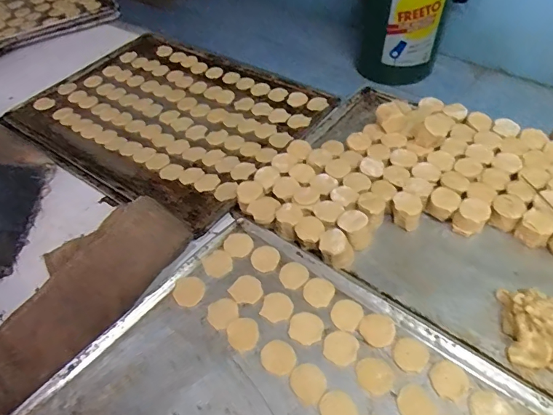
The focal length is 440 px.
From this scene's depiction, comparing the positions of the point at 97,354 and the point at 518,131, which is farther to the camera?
the point at 518,131

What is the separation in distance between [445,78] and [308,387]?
6.939 feet

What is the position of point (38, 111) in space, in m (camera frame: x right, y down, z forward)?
(-0.391, -0.158, 0.716)

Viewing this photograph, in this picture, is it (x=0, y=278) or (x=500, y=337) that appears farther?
(x=0, y=278)

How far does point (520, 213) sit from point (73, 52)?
2.797 ft

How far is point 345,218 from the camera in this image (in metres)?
0.50

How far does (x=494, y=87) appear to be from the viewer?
211.4 centimetres

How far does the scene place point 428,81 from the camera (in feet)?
7.06

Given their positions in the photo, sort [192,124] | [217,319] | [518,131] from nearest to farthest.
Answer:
1. [217,319]
2. [518,131]
3. [192,124]

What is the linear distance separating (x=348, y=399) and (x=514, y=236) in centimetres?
27.9

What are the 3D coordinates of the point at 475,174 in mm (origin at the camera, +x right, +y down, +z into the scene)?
(239, -40, 537)

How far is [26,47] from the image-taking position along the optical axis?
2.879ft

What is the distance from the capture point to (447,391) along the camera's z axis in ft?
1.21

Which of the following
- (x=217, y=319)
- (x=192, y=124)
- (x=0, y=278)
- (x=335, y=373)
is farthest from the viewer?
(x=192, y=124)

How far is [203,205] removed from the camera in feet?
1.86

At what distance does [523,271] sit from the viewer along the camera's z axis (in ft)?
1.57

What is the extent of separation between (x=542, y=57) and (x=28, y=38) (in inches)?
82.95

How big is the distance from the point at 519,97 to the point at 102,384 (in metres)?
2.18

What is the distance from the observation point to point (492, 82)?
2151 mm

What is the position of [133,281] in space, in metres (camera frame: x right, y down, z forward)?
(-0.156, 0.080, 0.476)

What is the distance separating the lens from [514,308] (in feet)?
1.39

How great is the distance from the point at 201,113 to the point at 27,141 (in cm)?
26.3
